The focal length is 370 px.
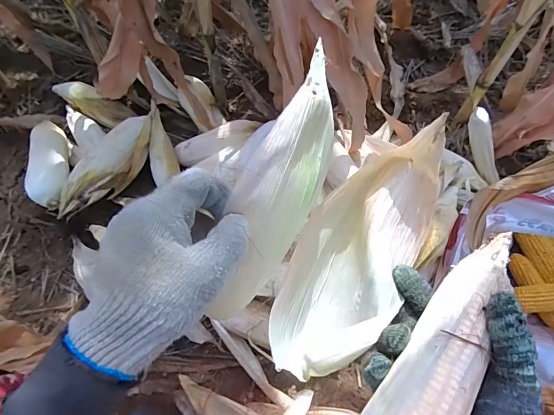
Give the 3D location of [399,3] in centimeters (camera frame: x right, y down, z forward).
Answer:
(36.8, -61.3, 108.1)

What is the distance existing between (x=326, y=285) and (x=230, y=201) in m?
0.148

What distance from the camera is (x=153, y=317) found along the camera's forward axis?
22.3cm

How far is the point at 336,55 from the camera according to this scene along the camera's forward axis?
0.637m

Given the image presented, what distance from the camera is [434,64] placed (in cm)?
115.7

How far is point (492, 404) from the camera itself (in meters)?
0.236

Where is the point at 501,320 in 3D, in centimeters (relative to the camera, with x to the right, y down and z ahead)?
(14.7, 7.4, 24.0)

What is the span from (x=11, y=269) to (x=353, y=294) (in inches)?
29.84

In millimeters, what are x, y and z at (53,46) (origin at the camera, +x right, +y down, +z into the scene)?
(-622, -452, 1049)

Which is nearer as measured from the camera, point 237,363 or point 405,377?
point 405,377

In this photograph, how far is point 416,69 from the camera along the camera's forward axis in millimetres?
1141

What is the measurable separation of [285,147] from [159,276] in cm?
12.5

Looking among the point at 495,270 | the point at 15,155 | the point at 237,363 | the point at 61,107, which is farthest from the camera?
the point at 61,107

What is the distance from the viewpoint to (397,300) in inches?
12.02

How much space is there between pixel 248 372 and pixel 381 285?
0.444 m

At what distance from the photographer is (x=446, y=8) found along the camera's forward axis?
4.286 ft

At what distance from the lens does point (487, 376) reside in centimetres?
24.8

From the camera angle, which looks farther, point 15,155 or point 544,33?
point 15,155

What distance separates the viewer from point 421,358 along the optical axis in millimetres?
248

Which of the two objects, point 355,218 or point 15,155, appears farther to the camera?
point 15,155

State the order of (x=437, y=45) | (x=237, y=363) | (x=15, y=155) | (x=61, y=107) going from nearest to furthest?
(x=237, y=363) < (x=15, y=155) < (x=61, y=107) < (x=437, y=45)

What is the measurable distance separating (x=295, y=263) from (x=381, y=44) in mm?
984

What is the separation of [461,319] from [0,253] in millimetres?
872
